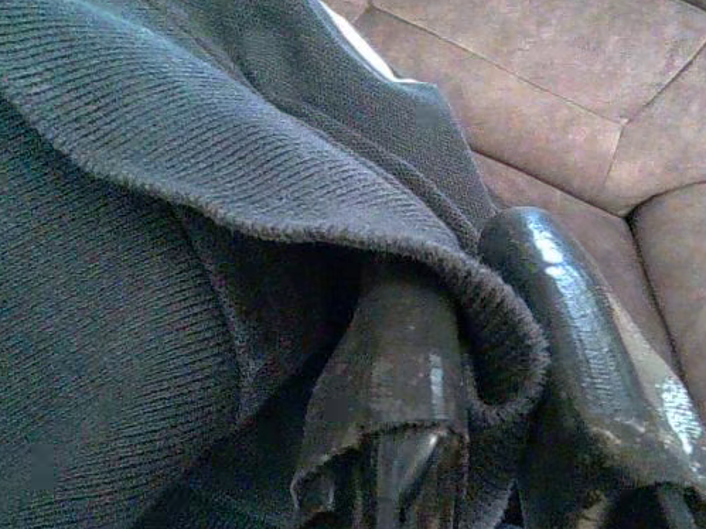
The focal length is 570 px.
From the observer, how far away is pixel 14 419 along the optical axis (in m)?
0.084

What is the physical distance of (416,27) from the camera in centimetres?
79.3

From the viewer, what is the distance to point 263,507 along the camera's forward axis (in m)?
0.086

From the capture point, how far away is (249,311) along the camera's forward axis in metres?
0.086

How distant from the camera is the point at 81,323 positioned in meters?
0.084

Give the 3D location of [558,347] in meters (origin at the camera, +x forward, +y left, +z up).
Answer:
(0.060, -0.022, -0.009)

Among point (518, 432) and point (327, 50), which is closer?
point (518, 432)

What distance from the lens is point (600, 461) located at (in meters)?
0.053

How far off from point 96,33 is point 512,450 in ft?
0.252

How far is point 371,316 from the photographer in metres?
0.063

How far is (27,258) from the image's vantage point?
0.283ft

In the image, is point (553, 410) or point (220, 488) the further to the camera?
point (220, 488)

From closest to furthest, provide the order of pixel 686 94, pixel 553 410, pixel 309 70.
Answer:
pixel 553 410, pixel 309 70, pixel 686 94

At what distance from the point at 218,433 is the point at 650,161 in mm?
929

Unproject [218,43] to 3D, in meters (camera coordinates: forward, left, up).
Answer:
(0.122, 0.028, 0.046)

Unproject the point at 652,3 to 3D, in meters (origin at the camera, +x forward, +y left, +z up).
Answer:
(0.782, -0.422, 0.367)

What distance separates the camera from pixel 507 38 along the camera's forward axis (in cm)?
79.2

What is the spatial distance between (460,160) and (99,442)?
97 mm

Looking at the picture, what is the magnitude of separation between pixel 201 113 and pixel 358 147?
0.038 metres

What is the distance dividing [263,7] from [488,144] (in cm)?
76.6

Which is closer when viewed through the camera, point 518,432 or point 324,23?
point 518,432

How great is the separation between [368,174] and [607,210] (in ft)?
3.055

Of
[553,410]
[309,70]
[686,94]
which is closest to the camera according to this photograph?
[553,410]
